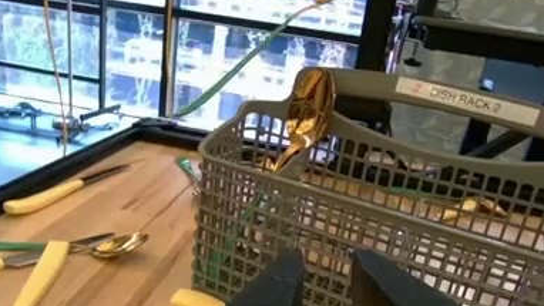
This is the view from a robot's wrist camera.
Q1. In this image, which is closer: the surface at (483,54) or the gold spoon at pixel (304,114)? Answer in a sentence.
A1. Comparing the surface at (483,54) with the gold spoon at pixel (304,114), the nearer to the camera is the gold spoon at pixel (304,114).

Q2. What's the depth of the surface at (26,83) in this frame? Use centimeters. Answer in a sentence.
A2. Measured from the camera, the surface at (26,83) is 364.3 cm away.

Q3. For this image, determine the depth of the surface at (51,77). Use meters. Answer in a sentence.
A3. The camera sees the surface at (51,77) at a depth of 3.600 m.

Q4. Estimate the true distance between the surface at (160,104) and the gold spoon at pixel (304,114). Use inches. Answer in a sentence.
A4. The actual distance between the surface at (160,104) and the gold spoon at pixel (304,114) is close to 132.3 in.

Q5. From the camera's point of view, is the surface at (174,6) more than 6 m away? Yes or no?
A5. No

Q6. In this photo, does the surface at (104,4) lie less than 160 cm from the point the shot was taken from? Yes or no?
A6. No

